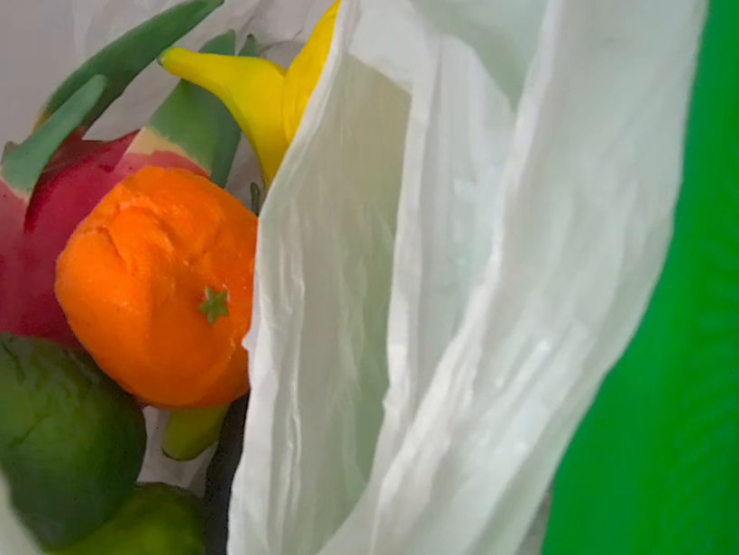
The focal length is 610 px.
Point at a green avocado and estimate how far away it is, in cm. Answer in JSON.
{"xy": [62, 422], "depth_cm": 17.1}
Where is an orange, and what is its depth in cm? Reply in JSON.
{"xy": [152, 272], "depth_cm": 17.7}
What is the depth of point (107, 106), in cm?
23.8
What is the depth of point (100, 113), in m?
0.237
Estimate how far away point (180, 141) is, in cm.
23.1
